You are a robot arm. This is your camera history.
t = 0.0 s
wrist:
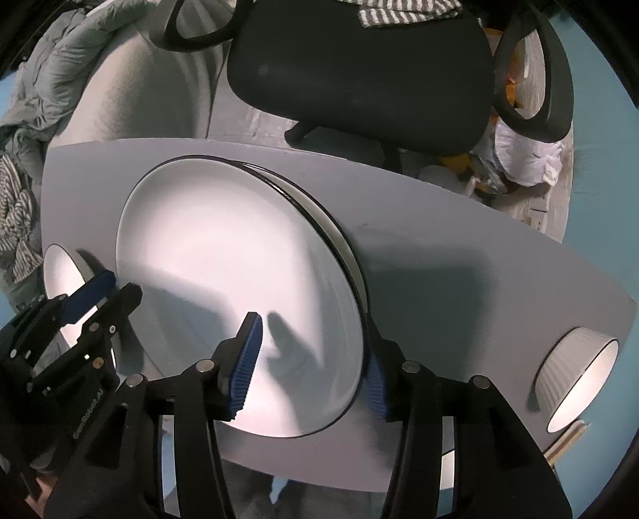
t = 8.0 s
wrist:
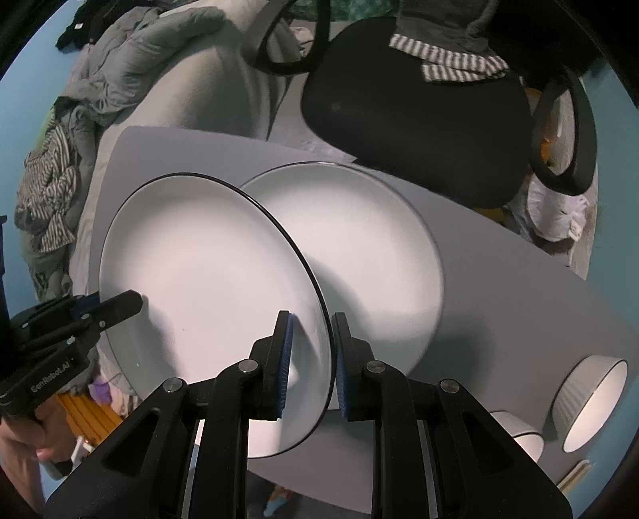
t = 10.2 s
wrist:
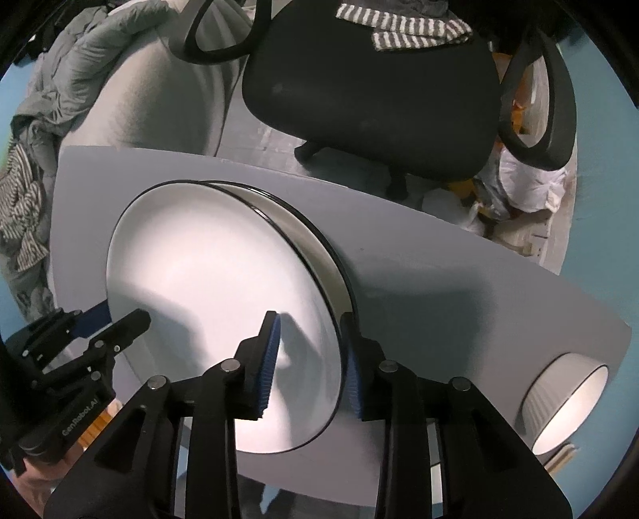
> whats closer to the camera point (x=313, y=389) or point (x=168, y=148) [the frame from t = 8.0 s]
point (x=313, y=389)
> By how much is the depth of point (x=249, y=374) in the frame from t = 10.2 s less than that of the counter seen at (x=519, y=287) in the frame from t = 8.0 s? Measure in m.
0.070
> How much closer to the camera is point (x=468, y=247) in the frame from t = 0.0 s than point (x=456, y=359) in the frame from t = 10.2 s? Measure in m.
0.023
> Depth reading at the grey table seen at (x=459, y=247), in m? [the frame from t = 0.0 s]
0.134
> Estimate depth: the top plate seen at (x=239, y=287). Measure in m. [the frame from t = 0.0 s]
0.147
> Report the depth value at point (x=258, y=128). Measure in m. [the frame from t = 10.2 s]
0.825
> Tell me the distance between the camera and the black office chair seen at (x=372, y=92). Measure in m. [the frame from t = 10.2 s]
0.323
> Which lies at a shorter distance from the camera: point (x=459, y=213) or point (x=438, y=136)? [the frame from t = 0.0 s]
point (x=459, y=213)
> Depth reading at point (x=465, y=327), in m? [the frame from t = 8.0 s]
0.161
